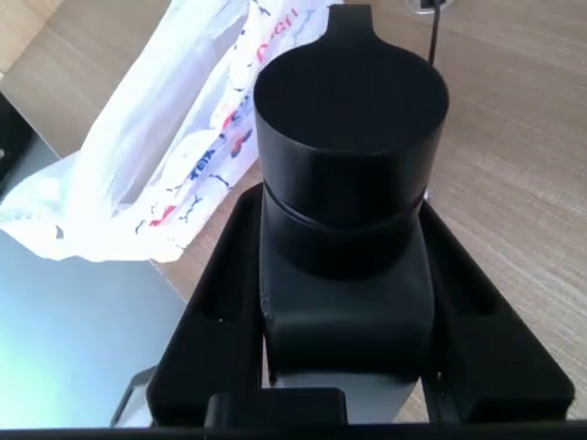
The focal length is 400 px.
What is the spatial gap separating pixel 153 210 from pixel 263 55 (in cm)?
17.9

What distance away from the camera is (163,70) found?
43.5 centimetres

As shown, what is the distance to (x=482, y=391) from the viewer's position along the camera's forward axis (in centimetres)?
6.6

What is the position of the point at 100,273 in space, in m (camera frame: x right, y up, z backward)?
(-0.639, -0.177, -1.326)

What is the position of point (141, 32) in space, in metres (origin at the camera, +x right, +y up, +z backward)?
(-0.199, 0.247, -0.521)

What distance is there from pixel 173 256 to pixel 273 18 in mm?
254

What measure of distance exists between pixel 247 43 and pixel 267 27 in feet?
0.083

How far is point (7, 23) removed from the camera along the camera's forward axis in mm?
643

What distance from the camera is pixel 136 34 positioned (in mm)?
524

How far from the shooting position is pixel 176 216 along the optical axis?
0.396 meters

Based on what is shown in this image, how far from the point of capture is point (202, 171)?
387 mm

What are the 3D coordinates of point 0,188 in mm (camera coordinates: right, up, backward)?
(-1265, 135, -1715)

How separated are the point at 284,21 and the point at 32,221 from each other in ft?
0.951

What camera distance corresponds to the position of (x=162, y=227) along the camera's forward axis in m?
0.395

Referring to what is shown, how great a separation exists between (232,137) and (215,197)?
0.209ft

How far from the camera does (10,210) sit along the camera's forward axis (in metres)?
0.333

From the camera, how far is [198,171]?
1.262 feet
